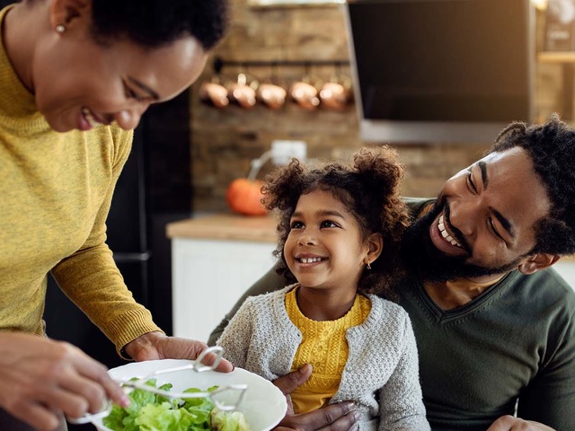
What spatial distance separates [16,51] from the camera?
896 mm

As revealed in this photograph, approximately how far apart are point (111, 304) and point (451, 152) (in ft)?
6.97

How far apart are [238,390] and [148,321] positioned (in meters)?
0.25

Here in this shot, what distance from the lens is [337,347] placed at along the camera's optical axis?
1333 millimetres

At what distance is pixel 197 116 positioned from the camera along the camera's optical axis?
340cm

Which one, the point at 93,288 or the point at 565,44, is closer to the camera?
the point at 93,288

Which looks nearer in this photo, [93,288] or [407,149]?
[93,288]

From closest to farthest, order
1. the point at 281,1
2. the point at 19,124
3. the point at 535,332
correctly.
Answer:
the point at 19,124
the point at 535,332
the point at 281,1

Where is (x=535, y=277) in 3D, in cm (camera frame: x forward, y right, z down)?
(143, 47, 12)

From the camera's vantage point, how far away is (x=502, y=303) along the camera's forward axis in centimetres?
140

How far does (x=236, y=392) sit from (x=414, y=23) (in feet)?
6.27

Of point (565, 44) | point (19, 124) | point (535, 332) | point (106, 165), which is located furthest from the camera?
point (565, 44)

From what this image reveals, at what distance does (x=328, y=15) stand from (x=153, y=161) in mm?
938

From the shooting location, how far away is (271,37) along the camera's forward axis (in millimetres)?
3245

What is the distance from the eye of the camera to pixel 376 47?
2752 millimetres

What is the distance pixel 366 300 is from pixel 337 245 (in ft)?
0.45

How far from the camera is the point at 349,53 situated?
311 cm

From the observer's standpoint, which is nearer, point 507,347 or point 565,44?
point 507,347

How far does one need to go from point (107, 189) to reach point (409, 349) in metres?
0.58

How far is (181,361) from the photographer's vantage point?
108 cm

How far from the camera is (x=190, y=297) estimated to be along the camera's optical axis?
292cm

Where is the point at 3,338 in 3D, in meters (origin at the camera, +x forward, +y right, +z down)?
(0.77, -0.28, 0.12)

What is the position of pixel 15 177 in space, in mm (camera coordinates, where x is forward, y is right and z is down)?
(955, -335, -47)
